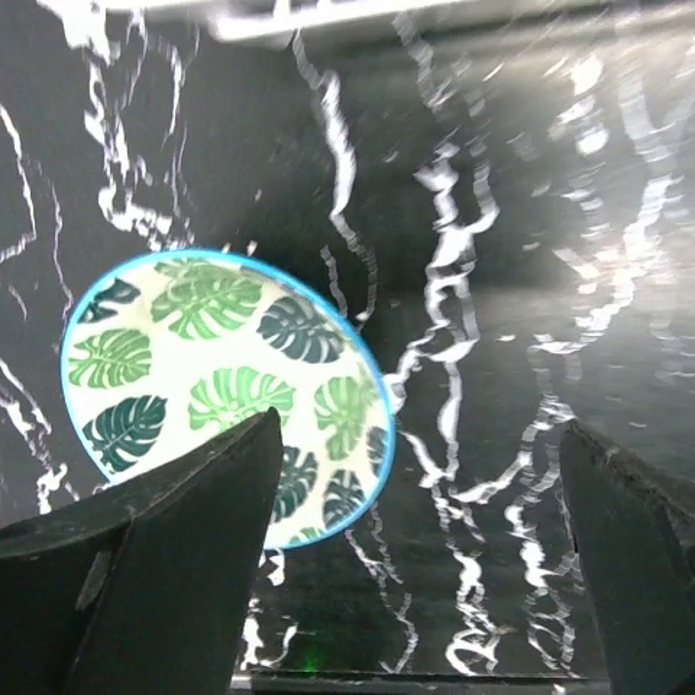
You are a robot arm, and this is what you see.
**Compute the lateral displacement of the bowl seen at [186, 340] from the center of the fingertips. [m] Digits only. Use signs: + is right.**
-0.100

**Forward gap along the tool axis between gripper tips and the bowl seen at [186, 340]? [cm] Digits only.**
7.4

